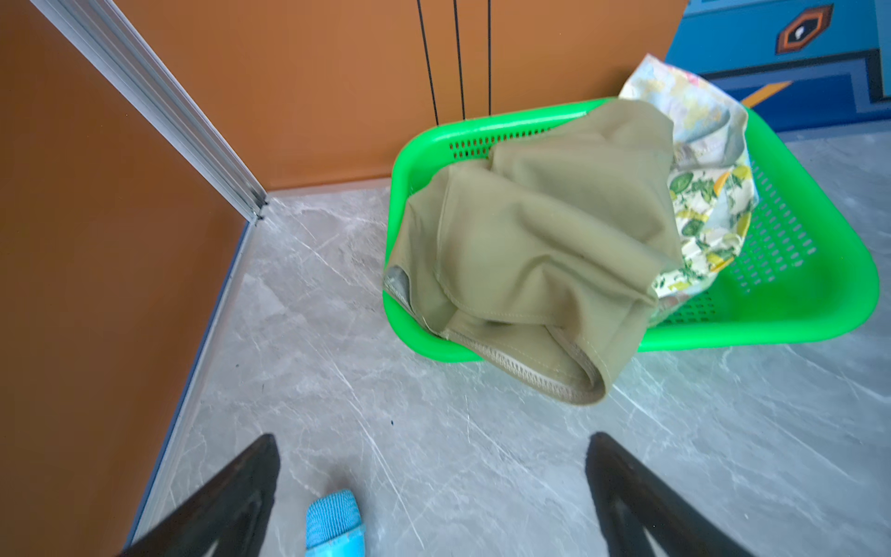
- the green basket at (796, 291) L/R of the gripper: right
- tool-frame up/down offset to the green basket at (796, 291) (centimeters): 4.4 down
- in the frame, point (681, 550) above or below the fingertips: below
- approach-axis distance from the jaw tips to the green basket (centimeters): 16.7
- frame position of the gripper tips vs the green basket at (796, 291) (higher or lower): lower
